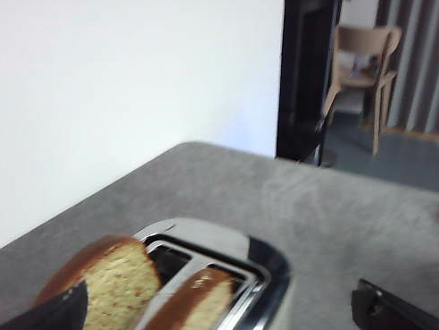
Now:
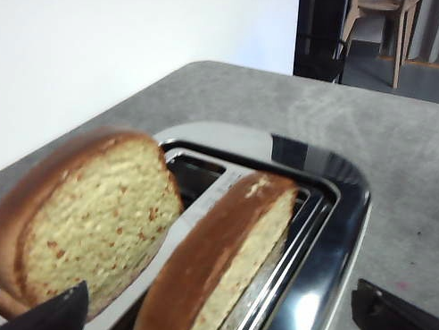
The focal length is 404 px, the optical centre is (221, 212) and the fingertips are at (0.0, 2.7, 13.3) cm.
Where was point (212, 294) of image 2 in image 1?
out of view
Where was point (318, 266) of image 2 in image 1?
[248, 329]
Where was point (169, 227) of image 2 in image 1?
[150, 300]
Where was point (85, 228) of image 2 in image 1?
[92, 305]
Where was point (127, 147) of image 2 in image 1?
[122, 249]
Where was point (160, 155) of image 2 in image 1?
[144, 250]
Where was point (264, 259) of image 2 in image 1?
[209, 325]
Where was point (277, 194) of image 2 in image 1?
[214, 285]
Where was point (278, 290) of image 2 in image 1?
out of view
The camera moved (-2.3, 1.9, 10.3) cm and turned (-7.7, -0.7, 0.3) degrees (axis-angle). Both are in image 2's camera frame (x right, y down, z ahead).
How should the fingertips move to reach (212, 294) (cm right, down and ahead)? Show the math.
In image 1: out of view, so can't triangulate
Depth by eye ≈ 13.1 cm
Right of the camera = (x − centre x) × depth ÷ focal length = (212 − 221) × 13.1 ÷ 404 = -0.3 cm
Down from the camera = (y − centre y) × depth ÷ focal length = (294 − 212) × 13.1 ÷ 404 = 2.7 cm
Offset = (right, down, depth) − fingertips = (-0.3, 2.7, 13.1) − (0.0, 2.7, 13.3) = (-0.3, 0.0, -0.2) cm
Between the fingers? yes
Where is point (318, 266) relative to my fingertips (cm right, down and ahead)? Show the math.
In image 1: (248, 329)
Lens distortion: small
Corrected for the turn = (248, 329) rotated by (7.7, 0.7, -0.3) degrees = (253, 272)
Disparity in x = 253 − 318 = -65 px
Pixels from centre = 253 − 221 = 32 px
Depth = (focal length × move right − pixels from centre × move ahead) ÷ disparity = (404 × (-2.3) − 32 × 10.3) ÷ (-65) = (-929.2 − 329.6) ÷ (-65) = -1258.8 ÷ (-65) = 19.4 cm
Right of the camera = (x − centre x) × depth ÷ focal length = (318 − 221) × 19.4 ÷ 404 = 4.7 cm
Down from the camera = (y − centre y) × depth ÷ focal length = (266 − 212) × 19.4 ÷ 404 = 2.6 cm
Offset = (right, down, depth) − fingertips = (4.7, 2.6, 19.4) − (0.0, 2.7, 13.3) = (4.7, -0.1, 6.1) cm
Between the fingers? no
